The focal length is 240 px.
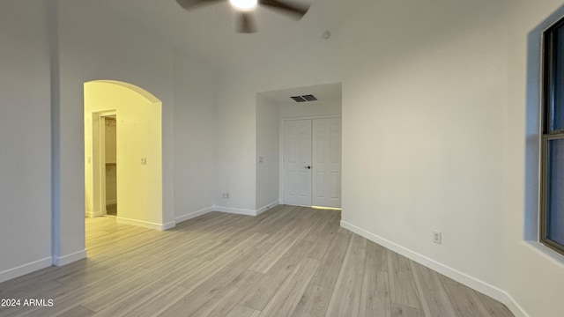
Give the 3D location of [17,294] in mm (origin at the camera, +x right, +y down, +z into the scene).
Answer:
(-2244, 1154, 2020)

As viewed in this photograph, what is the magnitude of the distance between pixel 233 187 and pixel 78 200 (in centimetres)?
260

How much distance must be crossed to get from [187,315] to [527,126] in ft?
9.35

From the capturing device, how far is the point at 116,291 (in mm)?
2072

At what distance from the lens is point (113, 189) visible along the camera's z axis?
582 centimetres

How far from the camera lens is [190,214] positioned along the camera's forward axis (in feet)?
14.7

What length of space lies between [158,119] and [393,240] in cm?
382

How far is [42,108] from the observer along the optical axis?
2451 mm

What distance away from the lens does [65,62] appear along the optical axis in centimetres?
254

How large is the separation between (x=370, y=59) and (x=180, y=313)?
3599 millimetres

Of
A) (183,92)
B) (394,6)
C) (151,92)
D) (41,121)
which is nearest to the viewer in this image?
(41,121)

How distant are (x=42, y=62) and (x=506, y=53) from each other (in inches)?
169

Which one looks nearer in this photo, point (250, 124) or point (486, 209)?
point (486, 209)

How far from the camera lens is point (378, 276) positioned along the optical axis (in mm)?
2369

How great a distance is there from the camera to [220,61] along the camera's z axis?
465cm

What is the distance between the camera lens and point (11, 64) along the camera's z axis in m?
2.23

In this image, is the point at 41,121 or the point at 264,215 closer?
the point at 41,121

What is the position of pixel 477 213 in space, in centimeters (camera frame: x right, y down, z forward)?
(172, 49, 211)

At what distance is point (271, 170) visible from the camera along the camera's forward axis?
5.48m

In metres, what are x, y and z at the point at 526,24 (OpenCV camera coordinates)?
(1.75, -0.96, 1.71)

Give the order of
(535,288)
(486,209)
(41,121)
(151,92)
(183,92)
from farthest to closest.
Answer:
(183,92), (151,92), (41,121), (486,209), (535,288)

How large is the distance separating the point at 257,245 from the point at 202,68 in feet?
11.6
